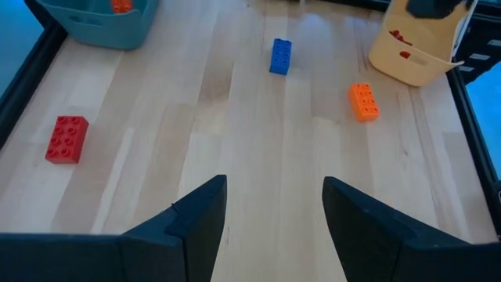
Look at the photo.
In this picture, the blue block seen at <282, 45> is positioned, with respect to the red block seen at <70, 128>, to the right.
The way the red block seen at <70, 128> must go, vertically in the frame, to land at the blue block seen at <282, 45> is up.
